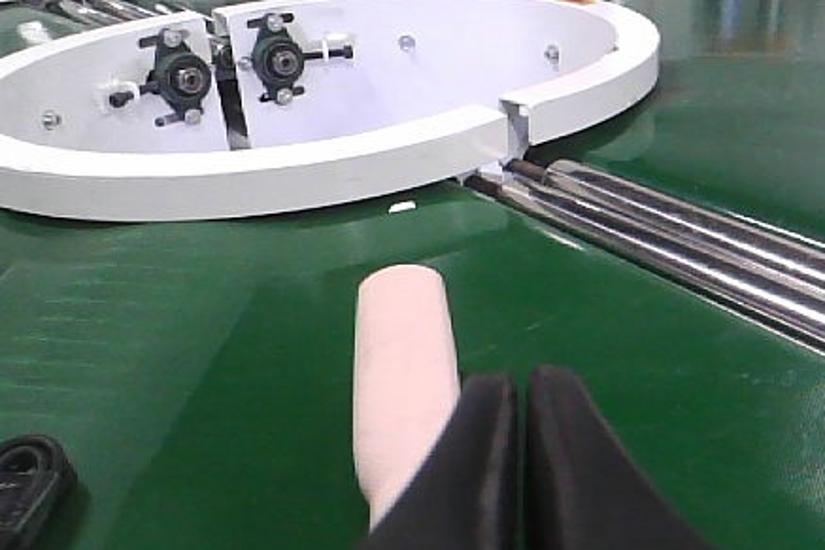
Prompt: Which of the green conveyor at 191,329 or the broom at 401,358 could be slid left, as the camera sees it, without getting any closer to the other?
Response: The green conveyor

Prompt: In a mirror-image copy of this photo, is the green conveyor at 191,329 to the right or left of the broom at 401,358?
Response: Right

